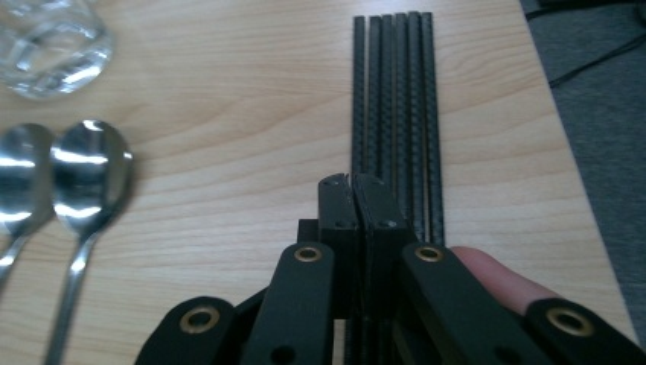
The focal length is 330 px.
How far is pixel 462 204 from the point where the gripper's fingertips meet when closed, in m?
0.05

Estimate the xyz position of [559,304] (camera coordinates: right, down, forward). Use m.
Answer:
(0.041, 0.021, 0.057)

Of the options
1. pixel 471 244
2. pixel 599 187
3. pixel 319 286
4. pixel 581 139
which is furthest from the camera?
pixel 581 139

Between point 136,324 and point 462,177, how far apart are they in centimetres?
13.8

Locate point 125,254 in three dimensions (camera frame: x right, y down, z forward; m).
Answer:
(-0.081, 0.030, 0.137)

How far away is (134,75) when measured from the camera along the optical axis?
0.19 meters

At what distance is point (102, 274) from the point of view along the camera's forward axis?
0.13 meters

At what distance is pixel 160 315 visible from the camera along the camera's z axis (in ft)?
0.41

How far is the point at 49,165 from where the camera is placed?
0.472 feet

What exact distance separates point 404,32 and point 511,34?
53 mm

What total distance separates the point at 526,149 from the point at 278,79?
4.69 inches

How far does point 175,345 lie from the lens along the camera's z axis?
50 millimetres

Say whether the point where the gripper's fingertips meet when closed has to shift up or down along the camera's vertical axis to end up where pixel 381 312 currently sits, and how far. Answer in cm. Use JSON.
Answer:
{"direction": "down", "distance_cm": 2.6}

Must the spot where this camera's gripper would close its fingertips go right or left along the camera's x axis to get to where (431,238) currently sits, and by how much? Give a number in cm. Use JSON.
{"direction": "right", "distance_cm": 3.2}

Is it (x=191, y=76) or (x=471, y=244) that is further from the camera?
(x=191, y=76)

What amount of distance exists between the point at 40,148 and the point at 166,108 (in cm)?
5.6

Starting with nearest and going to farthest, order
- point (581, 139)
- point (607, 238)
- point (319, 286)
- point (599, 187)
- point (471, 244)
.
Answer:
point (319, 286) < point (471, 244) < point (607, 238) < point (599, 187) < point (581, 139)

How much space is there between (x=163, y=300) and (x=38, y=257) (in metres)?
0.06

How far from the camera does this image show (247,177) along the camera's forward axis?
5.77 inches

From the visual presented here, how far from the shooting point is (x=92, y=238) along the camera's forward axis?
140 mm

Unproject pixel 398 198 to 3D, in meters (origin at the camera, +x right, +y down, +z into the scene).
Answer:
(0.030, 0.006, 0.129)

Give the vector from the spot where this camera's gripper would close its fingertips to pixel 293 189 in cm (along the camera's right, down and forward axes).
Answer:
(-2.1, -0.4, 2.8)

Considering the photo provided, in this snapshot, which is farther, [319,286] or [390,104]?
[390,104]

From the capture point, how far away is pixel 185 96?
174 millimetres

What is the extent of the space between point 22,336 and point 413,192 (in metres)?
0.16

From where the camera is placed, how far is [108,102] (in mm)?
180

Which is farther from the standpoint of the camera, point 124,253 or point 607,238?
point 607,238
